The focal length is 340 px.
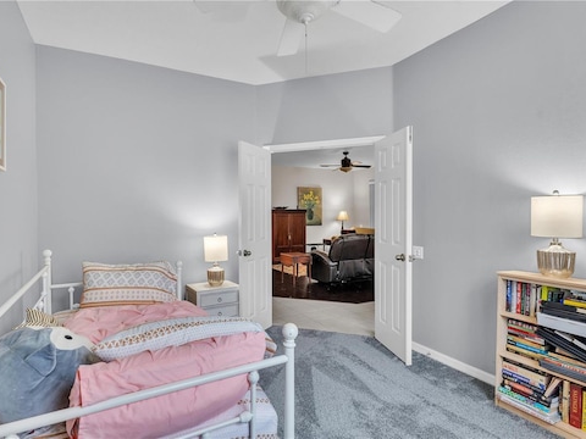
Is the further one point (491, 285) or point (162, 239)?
point (162, 239)

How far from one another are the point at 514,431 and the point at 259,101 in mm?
3636

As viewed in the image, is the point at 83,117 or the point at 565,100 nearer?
the point at 565,100

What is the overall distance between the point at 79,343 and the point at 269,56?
3028 mm

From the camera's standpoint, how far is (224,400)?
117 centimetres

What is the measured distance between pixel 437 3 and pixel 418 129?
107 centimetres

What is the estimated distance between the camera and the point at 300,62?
3503mm

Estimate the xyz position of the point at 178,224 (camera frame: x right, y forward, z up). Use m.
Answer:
(-1.21, 3.54, -0.06)

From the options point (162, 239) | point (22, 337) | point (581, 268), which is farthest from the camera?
point (162, 239)

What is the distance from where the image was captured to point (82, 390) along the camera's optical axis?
94 centimetres

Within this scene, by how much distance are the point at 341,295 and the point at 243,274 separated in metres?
2.49

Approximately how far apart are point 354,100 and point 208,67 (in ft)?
5.19

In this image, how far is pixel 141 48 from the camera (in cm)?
307

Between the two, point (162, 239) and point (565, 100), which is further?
point (162, 239)

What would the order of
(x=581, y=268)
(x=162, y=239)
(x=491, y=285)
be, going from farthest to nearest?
1. (x=162, y=239)
2. (x=491, y=285)
3. (x=581, y=268)

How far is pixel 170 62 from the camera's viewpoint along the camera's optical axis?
3.39 m

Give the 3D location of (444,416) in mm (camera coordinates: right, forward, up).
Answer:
(964, 2299, -1266)

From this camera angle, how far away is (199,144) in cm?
367

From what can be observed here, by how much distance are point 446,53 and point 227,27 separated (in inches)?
74.3

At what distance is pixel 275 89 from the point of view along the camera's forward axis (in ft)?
12.9

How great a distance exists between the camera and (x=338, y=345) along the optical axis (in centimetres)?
343

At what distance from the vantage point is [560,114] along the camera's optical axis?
7.86 ft

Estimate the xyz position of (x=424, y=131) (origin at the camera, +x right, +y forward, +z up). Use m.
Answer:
(1.21, 3.32, 0.82)
